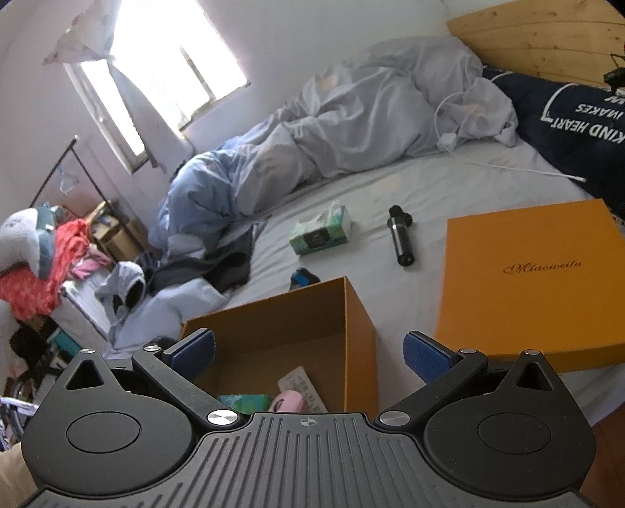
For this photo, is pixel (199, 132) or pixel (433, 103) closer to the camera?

pixel (433, 103)

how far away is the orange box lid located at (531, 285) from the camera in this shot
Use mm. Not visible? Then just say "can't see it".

270

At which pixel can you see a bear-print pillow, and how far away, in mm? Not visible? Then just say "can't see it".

can't see it

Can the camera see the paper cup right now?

no

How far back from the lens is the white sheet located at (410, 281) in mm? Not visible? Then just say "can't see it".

449

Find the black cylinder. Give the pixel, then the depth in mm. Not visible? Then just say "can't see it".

(400, 237), 508 mm

